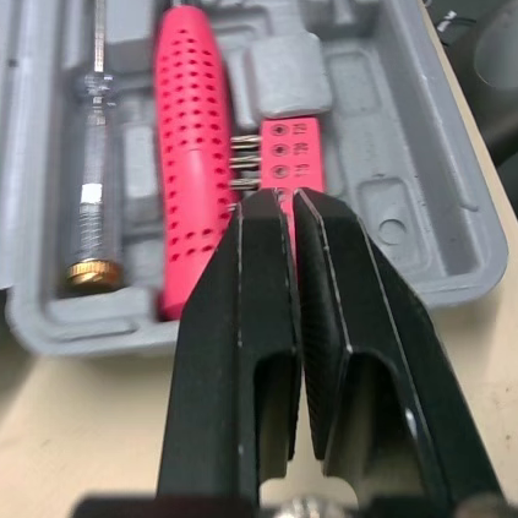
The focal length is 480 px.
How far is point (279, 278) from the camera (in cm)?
6.6
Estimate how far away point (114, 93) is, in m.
0.161
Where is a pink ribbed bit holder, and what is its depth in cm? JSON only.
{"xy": [290, 156], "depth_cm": 13.9}
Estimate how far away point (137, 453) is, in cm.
12.4
